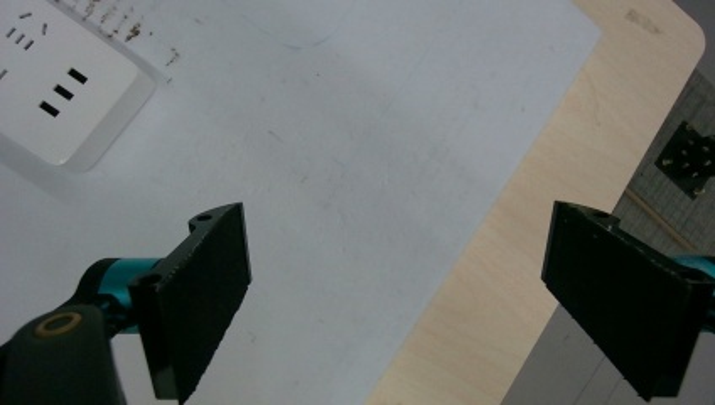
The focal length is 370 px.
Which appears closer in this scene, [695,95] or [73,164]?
[73,164]

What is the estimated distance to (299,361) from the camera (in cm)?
29.0

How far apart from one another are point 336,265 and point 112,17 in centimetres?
25.5

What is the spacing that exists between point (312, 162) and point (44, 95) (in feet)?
0.601

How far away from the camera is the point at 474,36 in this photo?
0.322m

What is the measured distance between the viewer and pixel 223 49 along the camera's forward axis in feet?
0.941

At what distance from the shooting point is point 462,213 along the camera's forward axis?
0.314m

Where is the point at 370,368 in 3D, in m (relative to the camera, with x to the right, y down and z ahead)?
(0.011, 0.136, 0.299)

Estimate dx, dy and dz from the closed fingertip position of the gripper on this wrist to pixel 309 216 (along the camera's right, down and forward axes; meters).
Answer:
(-0.047, 0.005, 0.181)

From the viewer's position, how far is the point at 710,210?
3.893ft

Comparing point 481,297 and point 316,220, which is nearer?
point 316,220

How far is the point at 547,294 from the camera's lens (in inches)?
13.59

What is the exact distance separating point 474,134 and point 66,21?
12.29 inches

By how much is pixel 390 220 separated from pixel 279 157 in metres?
0.103

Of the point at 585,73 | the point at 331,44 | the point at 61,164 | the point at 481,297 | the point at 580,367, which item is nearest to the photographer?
the point at 61,164

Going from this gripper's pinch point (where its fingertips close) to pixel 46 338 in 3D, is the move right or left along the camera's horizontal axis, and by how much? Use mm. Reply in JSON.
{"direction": "left", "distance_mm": 55}

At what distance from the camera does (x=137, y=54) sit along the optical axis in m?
0.276

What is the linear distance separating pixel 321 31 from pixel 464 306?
26.7 cm

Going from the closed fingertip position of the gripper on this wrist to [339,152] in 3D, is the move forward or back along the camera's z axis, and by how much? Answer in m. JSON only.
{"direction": "forward", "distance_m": 0.186}

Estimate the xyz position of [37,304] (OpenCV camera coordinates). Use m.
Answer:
(-0.228, 0.073, 0.260)

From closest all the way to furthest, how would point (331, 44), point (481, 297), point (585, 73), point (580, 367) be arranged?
1. point (331, 44)
2. point (481, 297)
3. point (585, 73)
4. point (580, 367)

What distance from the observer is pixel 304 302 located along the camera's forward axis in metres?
0.292

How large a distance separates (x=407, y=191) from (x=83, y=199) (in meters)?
0.247

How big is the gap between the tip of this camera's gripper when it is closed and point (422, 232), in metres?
0.202

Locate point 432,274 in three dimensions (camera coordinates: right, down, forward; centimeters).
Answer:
(6.4, 6.1, 30.9)

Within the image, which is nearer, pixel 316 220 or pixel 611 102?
pixel 316 220

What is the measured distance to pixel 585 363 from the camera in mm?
1143
